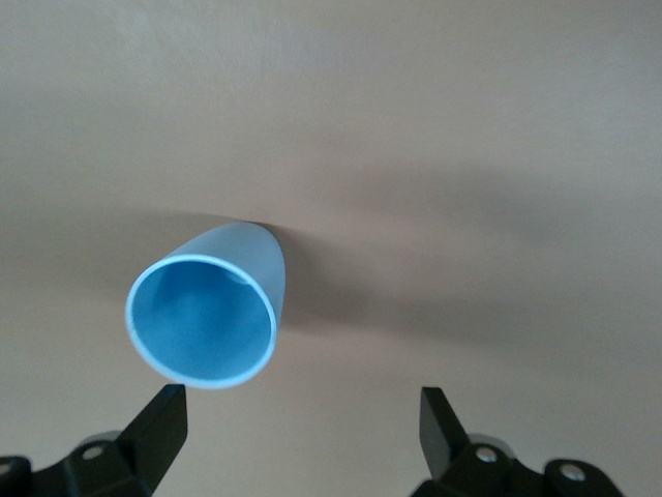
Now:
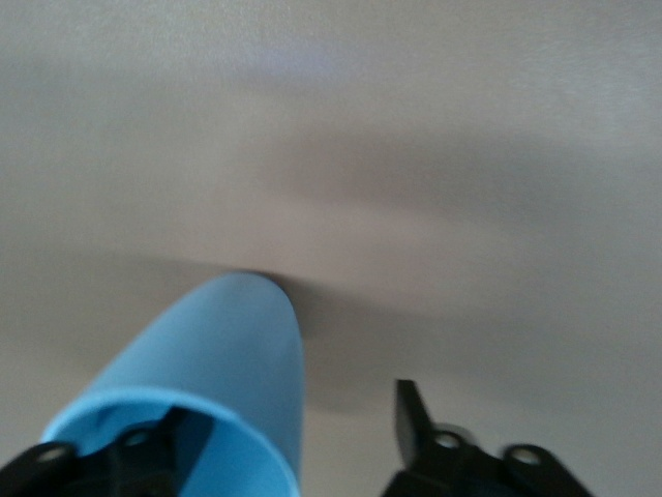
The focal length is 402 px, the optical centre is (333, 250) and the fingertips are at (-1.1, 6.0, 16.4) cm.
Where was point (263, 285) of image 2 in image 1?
[261, 230]
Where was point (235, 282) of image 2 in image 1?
[238, 227]
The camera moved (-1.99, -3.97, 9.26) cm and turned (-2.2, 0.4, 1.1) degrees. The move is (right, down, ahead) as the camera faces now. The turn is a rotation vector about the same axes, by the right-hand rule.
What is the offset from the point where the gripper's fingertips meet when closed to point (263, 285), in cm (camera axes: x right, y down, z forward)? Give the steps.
Same point in image 1: (261, 230)
Lens distortion: small
Corrected for the turn = (261, 230) rotated by (2.2, -0.4, -1.1) degrees = (257, 216)
Shift in y = 216 - 285 = -69 px
Pixels from centre = 216 - 250 = -34 px
Depth = (focal length * move down - pixels from centre * move ahead) / shift = (402 * (-3.97) - (-34) * 9.26) / (-69) = (-1595.94 - (-314.84)) / (-69) = -1281.1 / (-69) = 18.6 cm
Right of the camera = (x - centre x) * depth / focal length = (263 - 333) * 18.6 / 402 = -3.2 cm
Down from the camera = (y - centre y) * depth / focal length = (285 - 250) * 18.6 / 402 = 1.6 cm
From the fingertips = (right, down, depth) - fingertips = (-3.2, 1.6, 18.6) - (-1.1, 6.0, 16.4) = (-2.1, -4.4, 2.2) cm
Would the fingertips close on that exact spot? no
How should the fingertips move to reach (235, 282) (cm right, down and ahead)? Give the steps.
Same point in image 1: (238, 227)
Lens distortion: small
Corrected for the turn = (238, 227) rotated by (2.2, -0.4, -1.1) degrees = (234, 213)
Shift in y = 213 - 282 = -69 px
Pixels from centre = 213 - 250 = -37 px
Depth = (focal length * move down - pixels from centre * move ahead) / shift = (402 * (-3.97) - (-37) * 9.26) / (-69) = (-1595.94 - (-342.62)) / (-69) = -1253.32 / (-69) = 18.2 cm
Right of the camera = (x - centre x) * depth / focal length = (235 - 333) * 18.2 / 402 = -4.4 cm
Down from the camera = (y - centre y) * depth / focal length = (282 - 250) * 18.2 / 402 = 1.4 cm
From the fingertips = (right, down, depth) - fingertips = (-4.4, 1.4, 18.2) - (-1.1, 6.0, 16.4) = (-3.3, -4.6, 1.8) cm
Would the fingertips close on that exact spot? no
